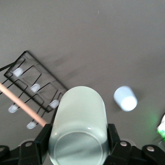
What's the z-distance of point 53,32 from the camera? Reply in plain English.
From the lens, point 53,32 is about 499 millimeters away.
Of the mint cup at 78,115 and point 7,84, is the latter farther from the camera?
yes
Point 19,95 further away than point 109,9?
yes
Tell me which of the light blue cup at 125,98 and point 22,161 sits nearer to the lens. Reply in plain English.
When the light blue cup at 125,98 and point 22,161 are compared by distance to the camera, the closer is point 22,161.
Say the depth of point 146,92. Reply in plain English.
Seen from the camera, point 146,92 lies at a depth of 586 millimeters.
